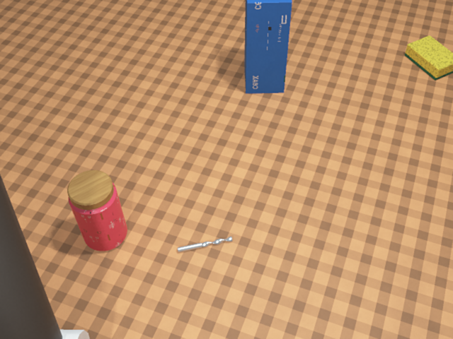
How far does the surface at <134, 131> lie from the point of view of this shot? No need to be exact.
~1001 mm.
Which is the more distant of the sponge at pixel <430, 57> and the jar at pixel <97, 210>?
The sponge.
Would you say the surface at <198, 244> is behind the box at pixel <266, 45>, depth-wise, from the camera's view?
No.
